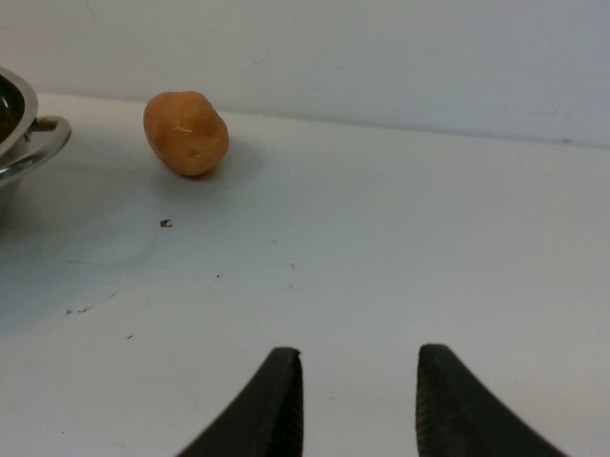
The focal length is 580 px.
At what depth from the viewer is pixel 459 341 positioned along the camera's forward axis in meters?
0.33

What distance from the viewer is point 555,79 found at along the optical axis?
1.724 feet

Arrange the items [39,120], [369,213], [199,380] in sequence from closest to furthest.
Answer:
[199,380]
[39,120]
[369,213]

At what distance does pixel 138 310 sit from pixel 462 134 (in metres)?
0.36

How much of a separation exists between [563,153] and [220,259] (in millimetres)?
349

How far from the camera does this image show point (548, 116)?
54.6cm

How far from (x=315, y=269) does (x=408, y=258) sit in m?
0.07

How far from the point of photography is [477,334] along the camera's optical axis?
13.26 inches

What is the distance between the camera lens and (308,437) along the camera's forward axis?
27.8 cm

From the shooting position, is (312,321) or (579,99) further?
(579,99)

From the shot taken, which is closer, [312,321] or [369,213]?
[312,321]

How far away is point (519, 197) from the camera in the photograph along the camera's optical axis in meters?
0.47

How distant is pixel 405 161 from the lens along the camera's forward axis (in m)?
0.52

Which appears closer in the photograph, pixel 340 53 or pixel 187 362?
pixel 187 362

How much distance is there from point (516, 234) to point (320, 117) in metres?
0.24

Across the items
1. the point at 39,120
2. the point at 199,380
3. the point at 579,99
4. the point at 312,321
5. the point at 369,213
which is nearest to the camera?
the point at 199,380

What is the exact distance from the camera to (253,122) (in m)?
0.57

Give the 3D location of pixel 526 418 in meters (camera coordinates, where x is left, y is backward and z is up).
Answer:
(-0.113, -0.288, -0.097)

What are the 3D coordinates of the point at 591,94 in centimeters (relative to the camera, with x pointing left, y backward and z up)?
(-26.8, -52.7, 12.5)

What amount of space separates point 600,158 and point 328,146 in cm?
25.7

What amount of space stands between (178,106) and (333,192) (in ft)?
0.45

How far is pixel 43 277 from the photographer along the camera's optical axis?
0.37 metres

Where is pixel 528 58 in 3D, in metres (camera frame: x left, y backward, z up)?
(-0.204, -0.519, 0.155)
